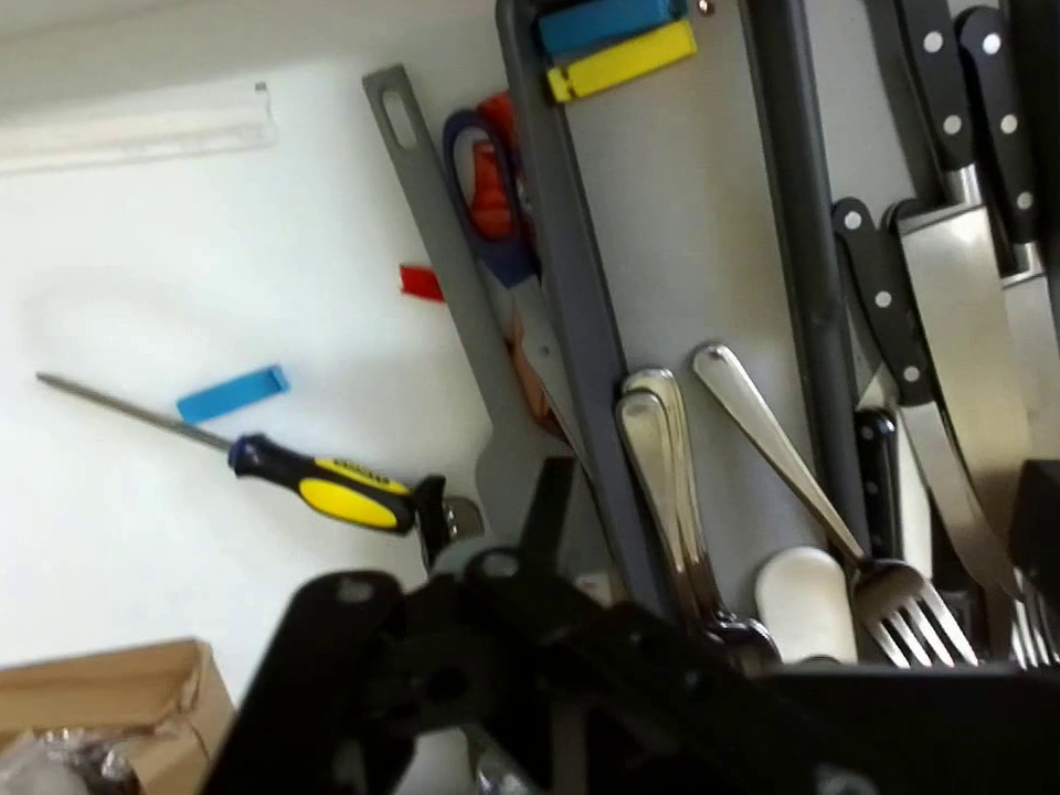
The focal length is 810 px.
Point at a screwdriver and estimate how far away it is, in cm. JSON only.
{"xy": [347, 493], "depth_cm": 39.9}
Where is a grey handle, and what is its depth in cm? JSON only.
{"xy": [719, 368], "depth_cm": 38.5}
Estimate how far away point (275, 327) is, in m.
0.397
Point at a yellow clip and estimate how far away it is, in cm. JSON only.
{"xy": [665, 45], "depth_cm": 33.7}
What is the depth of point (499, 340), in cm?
38.4
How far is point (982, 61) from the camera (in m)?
0.333
